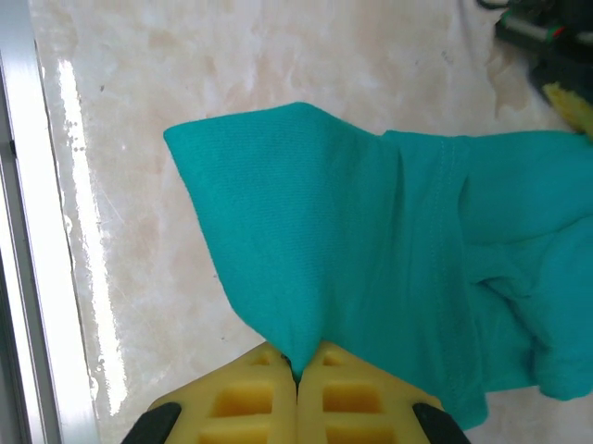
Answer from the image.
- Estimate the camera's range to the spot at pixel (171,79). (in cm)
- Depth: 20.2 centimetres.
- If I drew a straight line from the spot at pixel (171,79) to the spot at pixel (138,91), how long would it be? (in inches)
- Looks like 0.8 inches.
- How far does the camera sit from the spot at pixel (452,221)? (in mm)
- Approximately 214 millimetres.
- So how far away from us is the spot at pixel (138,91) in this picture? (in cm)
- It's 19.9 centimetres away.
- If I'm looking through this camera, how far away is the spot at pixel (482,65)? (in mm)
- The camera is 231 millimetres from the spot at pixel (482,65).
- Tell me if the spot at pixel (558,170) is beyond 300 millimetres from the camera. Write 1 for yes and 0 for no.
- 0
